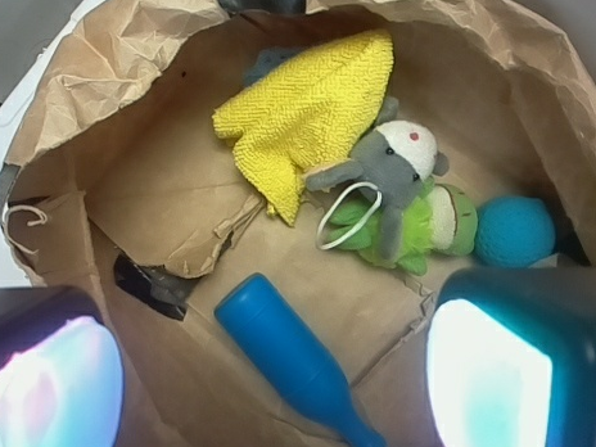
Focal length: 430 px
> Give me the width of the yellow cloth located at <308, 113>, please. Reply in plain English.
The yellow cloth located at <308, 113> measures 5.4 cm across.
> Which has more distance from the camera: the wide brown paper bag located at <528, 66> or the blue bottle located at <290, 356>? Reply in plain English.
Between the blue bottle located at <290, 356> and the wide brown paper bag located at <528, 66>, the greater distance from the camera belongs to the blue bottle.
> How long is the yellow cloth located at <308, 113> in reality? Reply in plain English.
The real-world length of the yellow cloth located at <308, 113> comes to approximately 8.7 cm.
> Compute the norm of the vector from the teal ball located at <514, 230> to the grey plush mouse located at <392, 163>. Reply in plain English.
The Euclidean distance from the teal ball located at <514, 230> to the grey plush mouse located at <392, 163> measures 7.5 cm.
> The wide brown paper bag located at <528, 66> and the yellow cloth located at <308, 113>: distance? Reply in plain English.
A straight line from the wide brown paper bag located at <528, 66> to the yellow cloth located at <308, 113> would be 9.1 cm long.
